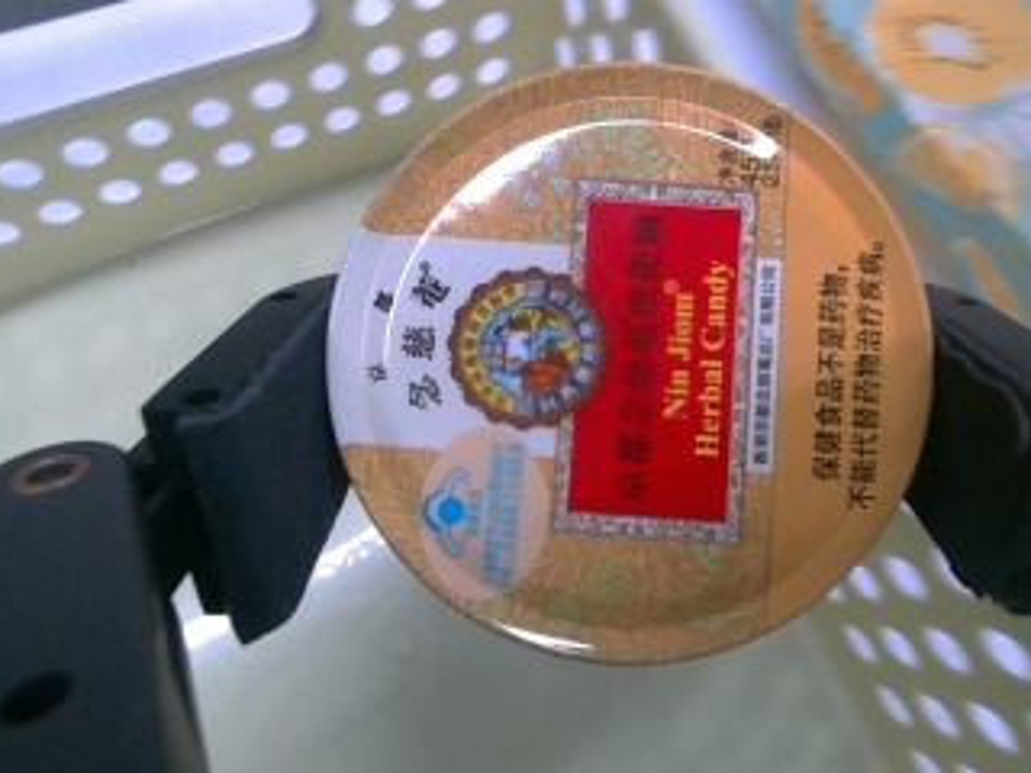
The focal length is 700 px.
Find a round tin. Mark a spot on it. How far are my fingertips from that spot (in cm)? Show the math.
Where the fingertips would meet: at (598, 356), depth: about 10.8 cm
Round tin: at (629, 336), depth: about 7.6 cm
Forward = object depth - fingertip depth = 7.6 - 10.8 = -3.2 cm
Right of the fingertips: about 0.2 cm
Down from the fingertips: about -0.1 cm
Straight-line distance = sqrt(forward^2 + right^2 + down^2) = sqrt((-3.2)^2 + 0.2^2 + (-0.1)^2) = 3.2 cm
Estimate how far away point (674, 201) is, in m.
0.077
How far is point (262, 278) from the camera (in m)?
0.197
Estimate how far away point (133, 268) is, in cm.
19.4
